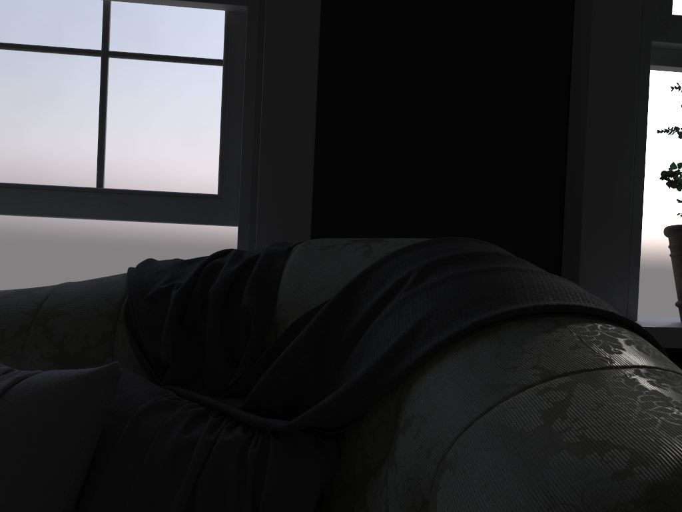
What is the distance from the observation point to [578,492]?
48 centimetres

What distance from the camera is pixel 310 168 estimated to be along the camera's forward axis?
6.37 feet

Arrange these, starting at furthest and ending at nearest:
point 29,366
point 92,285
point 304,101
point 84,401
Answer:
point 304,101 → point 92,285 → point 29,366 → point 84,401

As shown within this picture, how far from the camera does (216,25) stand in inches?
79.1

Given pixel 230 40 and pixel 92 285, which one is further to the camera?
pixel 230 40

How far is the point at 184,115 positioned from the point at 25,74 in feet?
1.73

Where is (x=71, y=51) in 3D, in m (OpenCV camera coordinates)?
(-0.89, -0.72, 1.96)

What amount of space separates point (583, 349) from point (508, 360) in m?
0.09

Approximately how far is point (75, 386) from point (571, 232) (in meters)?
1.71

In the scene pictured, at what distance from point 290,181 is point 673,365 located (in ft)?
4.64

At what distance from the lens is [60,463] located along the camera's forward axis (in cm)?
99

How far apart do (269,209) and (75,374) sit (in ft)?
3.27

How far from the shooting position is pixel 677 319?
2276 mm

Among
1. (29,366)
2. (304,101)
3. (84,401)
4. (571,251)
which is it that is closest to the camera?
(84,401)

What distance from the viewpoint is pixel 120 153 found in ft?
6.51

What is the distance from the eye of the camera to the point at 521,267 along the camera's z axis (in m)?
0.93

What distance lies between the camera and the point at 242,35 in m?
1.99

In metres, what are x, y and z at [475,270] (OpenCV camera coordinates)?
(0.21, 0.00, 0.94)

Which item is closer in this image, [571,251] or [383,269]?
[383,269]

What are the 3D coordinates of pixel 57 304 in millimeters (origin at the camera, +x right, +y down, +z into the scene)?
(-679, 87, 1414)

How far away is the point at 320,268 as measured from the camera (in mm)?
1232

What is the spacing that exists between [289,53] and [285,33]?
7cm

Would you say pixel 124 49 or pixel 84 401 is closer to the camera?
pixel 84 401
